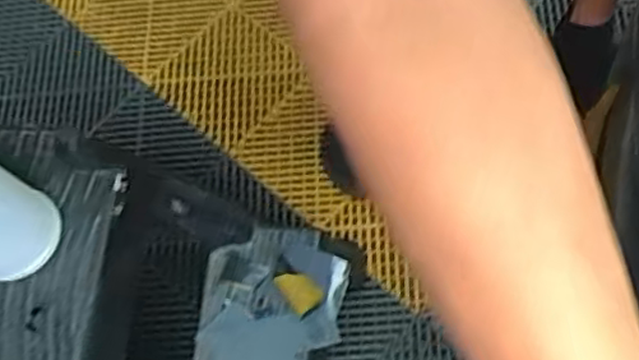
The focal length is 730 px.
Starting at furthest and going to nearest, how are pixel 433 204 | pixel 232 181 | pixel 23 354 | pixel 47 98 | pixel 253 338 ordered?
pixel 47 98, pixel 232 181, pixel 253 338, pixel 23 354, pixel 433 204

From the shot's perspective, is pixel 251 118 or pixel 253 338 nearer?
pixel 253 338

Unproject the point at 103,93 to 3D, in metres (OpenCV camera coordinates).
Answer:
(-0.337, -0.133, 1.251)

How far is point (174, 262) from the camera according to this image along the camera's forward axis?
104.5cm

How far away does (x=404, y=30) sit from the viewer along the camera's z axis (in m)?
0.245

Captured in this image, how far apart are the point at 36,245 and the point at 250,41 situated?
2.221ft

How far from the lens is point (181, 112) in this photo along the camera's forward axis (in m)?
1.213

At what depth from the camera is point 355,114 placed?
251 millimetres

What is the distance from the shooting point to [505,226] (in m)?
0.233

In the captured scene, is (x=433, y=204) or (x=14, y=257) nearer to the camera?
(x=433, y=204)

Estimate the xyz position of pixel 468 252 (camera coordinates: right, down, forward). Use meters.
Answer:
(0.050, 0.024, 0.238)

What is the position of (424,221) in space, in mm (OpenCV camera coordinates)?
(36, 14, 246)

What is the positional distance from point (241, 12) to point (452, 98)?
1.088 m

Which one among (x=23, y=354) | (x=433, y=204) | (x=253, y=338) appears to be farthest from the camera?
(x=253, y=338)

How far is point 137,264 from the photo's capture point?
0.739m

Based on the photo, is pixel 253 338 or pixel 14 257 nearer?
pixel 14 257

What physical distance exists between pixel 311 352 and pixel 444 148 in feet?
2.039

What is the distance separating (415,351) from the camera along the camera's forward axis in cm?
98.6

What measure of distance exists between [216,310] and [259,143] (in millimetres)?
396

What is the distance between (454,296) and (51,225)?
0.509 metres

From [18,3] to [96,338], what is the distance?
880 mm

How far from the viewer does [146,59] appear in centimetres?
127.4

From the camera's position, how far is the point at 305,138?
3.821 feet
